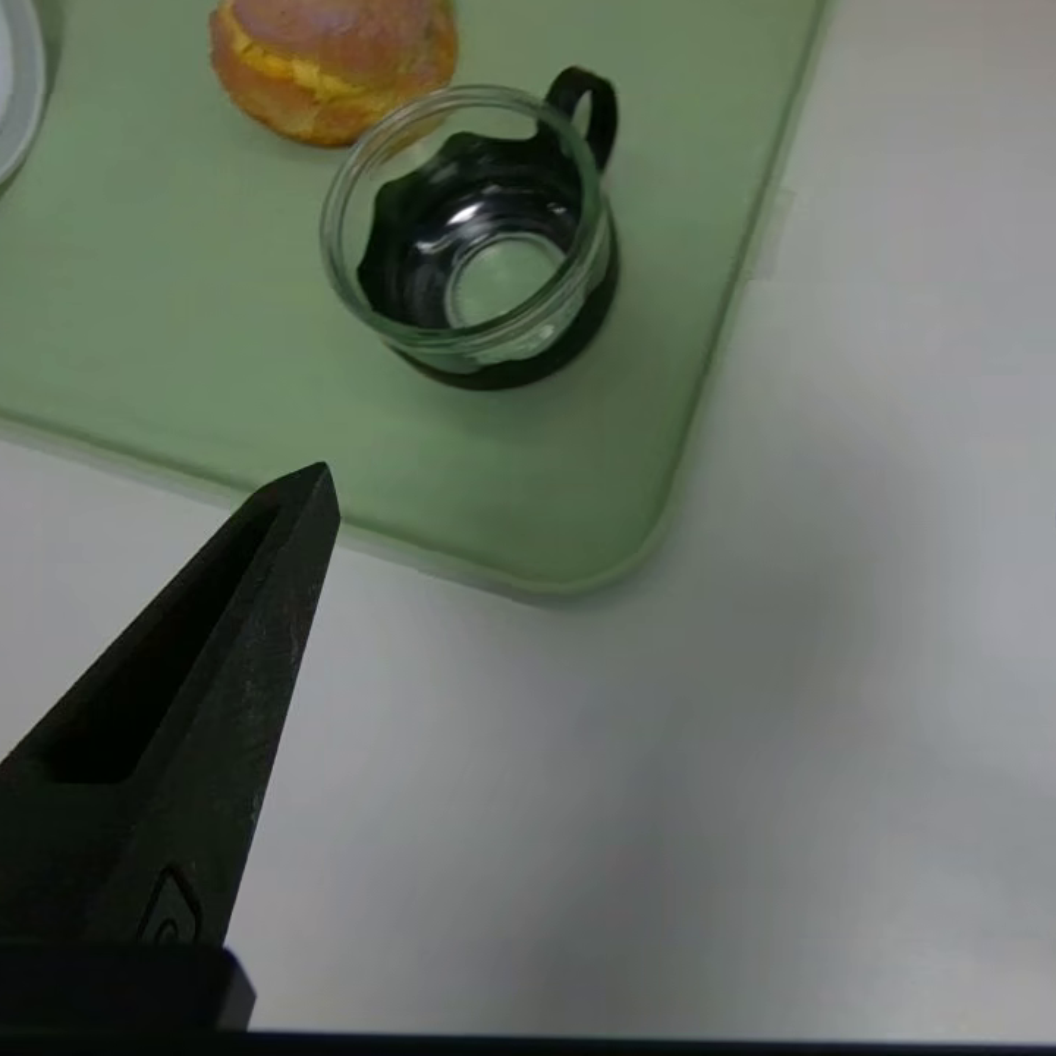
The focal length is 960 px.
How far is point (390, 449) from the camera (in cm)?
29.5
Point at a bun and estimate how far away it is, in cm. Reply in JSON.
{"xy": [321, 60], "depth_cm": 28.6}
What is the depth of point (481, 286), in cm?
30.1
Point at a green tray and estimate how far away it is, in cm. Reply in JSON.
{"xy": [107, 305], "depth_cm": 32.6}
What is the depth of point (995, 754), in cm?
24.6
